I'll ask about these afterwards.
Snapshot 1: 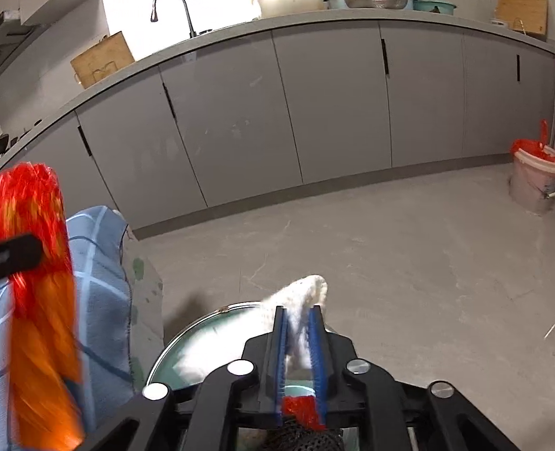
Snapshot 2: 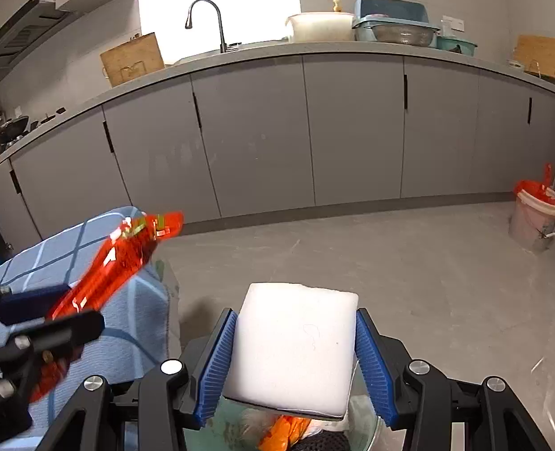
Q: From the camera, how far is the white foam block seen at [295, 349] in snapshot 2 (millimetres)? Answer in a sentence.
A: From the lens, the white foam block seen at [295, 349] in snapshot 2 is about 100 millimeters away.
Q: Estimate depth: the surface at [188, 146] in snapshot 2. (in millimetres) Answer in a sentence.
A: Looking through the camera, the surface at [188, 146] in snapshot 2 is about 1065 millimeters away.
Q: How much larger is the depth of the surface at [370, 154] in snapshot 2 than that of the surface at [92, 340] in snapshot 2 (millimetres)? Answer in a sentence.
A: Along the optical axis, the surface at [370, 154] in snapshot 2 lies beyond the surface at [92, 340] in snapshot 2 by 992 millimeters.
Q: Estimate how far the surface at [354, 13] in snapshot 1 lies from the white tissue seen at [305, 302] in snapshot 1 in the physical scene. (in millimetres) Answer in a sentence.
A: A straight line from the white tissue seen at [305, 302] in snapshot 1 to the surface at [354, 13] in snapshot 1 would be 1064 millimeters long.
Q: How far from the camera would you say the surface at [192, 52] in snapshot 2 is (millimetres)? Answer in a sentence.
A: The z-distance from the camera to the surface at [192, 52] in snapshot 2 is 1338 millimeters.
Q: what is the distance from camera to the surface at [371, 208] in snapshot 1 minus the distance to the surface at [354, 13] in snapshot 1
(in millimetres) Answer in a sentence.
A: The surface at [371, 208] in snapshot 1 is farther from the camera than the surface at [354, 13] in snapshot 1 by 301 millimeters.
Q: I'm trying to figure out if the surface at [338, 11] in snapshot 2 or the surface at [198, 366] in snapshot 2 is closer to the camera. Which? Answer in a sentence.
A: Comparing the surface at [338, 11] in snapshot 2 with the surface at [198, 366] in snapshot 2, the nearer to the camera is the surface at [198, 366] in snapshot 2.
